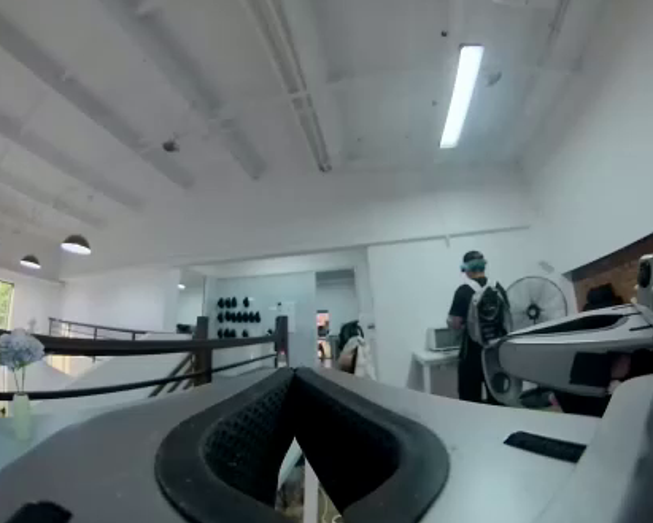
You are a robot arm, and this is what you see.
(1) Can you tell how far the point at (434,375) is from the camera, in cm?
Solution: Approximately 239.5 centimetres
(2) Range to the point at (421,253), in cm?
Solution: Approximately 306.6 centimetres
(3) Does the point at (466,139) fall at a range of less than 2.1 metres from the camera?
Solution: No
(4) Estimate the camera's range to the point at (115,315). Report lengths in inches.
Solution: Approximately 149.2 inches
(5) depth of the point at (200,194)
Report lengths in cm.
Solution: Approximately 387.3 centimetres
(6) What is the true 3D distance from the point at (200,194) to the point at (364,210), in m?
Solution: Approximately 2.896 metres
